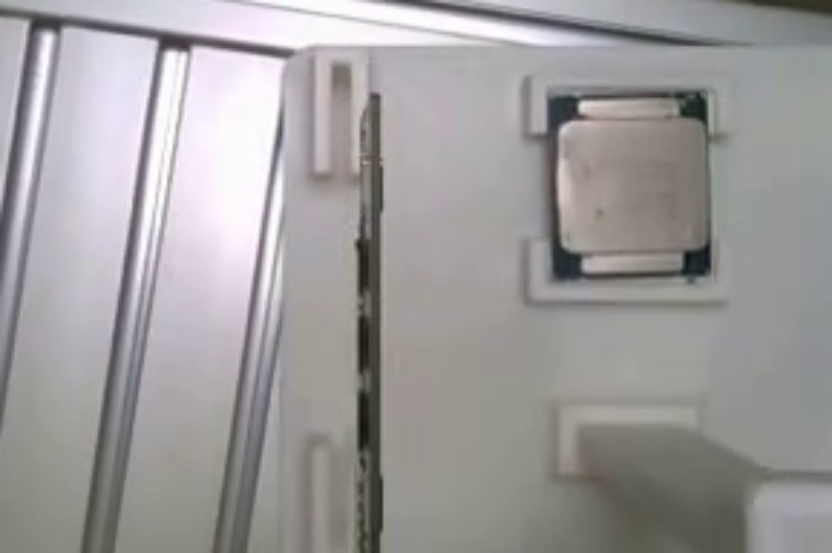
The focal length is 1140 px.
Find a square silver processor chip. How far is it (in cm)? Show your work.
Pixel: (629, 151)
Endpoints: (629, 97), (633, 276)
Apparent size = √((633 − 629)² + (276 − 97)²) = 179 px
Real size ≈ 5.1 cm
Depth = focal length × real size ÷ apparent size = 1140 × 5.1 ÷ 179 = 32.5 cm
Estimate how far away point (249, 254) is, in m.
0.342
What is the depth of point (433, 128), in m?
0.335
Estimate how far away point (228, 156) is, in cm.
34.3
